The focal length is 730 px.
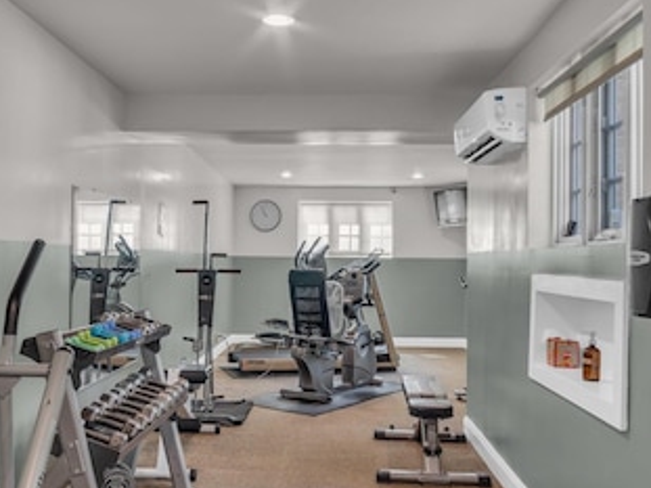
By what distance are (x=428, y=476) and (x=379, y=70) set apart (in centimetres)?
242

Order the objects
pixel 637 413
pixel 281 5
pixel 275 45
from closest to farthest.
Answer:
pixel 637 413 < pixel 281 5 < pixel 275 45

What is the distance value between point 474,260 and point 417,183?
5500 millimetres

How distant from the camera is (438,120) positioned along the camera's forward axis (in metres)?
5.16

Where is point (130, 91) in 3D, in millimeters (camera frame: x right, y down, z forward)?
(-1399, -1094, 5165)

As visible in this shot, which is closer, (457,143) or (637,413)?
(637,413)

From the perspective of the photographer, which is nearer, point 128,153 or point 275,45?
point 275,45

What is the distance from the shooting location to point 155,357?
12.9 ft

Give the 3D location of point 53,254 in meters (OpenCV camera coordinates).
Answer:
(-1.46, 0.06, 3.82)

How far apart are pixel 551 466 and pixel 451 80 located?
253 cm

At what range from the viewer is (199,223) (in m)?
8.30

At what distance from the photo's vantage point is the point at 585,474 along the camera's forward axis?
294 centimetres

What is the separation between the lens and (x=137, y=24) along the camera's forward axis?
144 inches

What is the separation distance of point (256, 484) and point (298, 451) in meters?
0.79

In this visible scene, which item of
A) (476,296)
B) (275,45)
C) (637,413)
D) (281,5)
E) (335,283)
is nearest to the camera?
(637,413)

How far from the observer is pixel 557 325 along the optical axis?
138 inches

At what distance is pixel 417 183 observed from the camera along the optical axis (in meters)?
10.6

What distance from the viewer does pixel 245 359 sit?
814 cm

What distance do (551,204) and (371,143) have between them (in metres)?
2.10

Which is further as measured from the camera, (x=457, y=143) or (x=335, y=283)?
(x=335, y=283)

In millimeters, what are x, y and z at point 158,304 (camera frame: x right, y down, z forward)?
(-1397, 505, 5993)

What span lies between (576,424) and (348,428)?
272cm

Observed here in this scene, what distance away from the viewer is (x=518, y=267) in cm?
401
